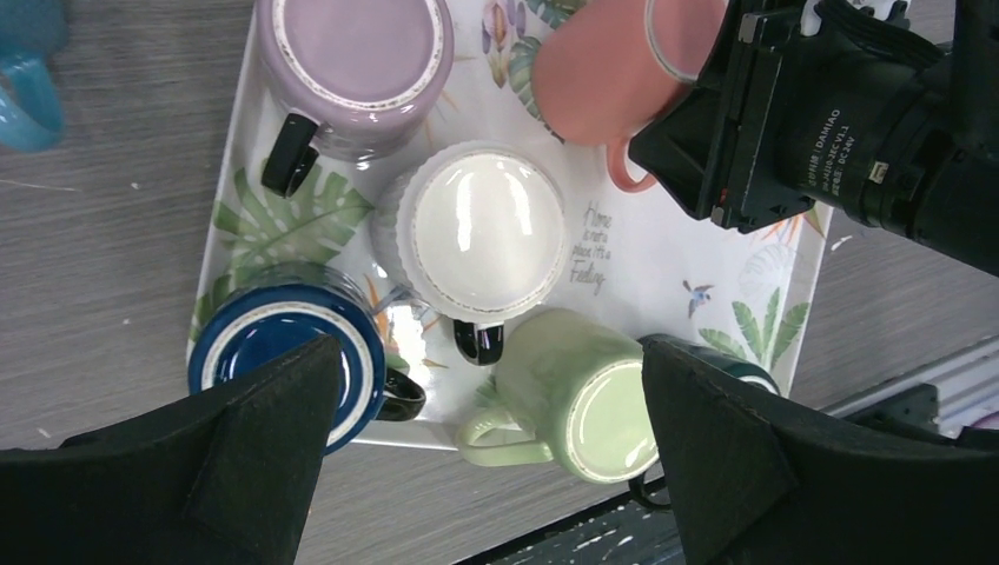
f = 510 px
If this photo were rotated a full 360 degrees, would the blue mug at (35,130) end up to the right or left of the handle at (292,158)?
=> left
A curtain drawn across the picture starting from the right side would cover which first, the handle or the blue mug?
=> the handle
